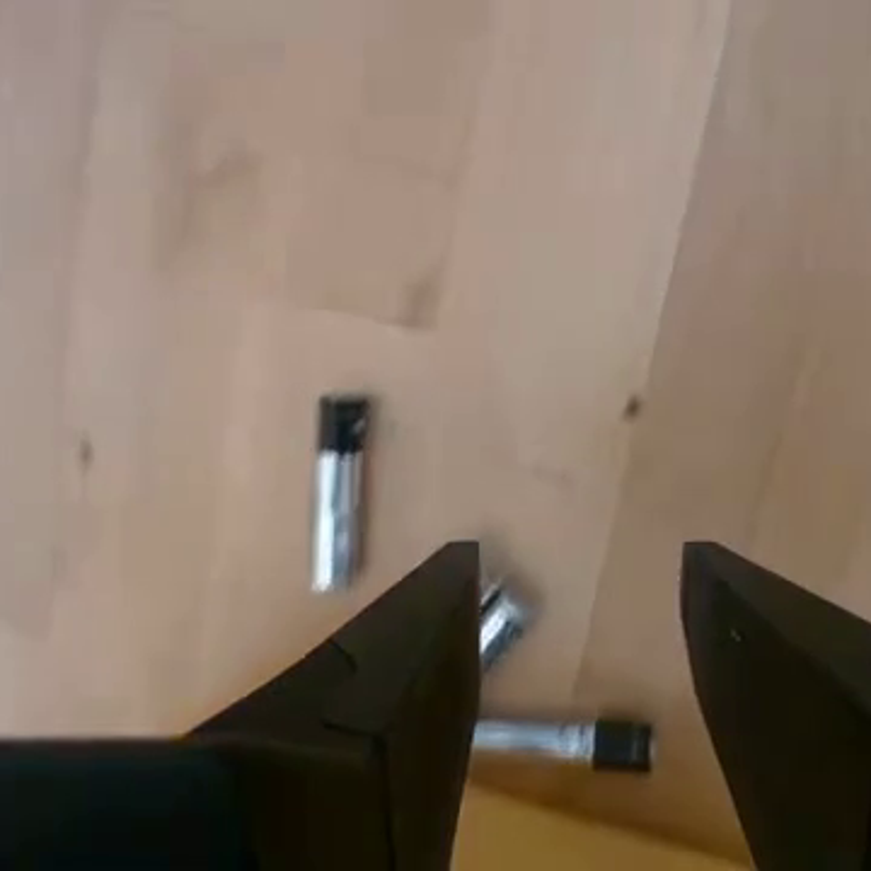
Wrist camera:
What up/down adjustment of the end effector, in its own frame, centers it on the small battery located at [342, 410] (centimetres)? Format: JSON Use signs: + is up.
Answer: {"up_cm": 0.2}
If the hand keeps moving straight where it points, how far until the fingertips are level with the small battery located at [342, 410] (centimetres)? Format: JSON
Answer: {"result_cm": 7.3}
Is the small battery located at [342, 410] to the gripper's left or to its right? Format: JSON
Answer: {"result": "left"}
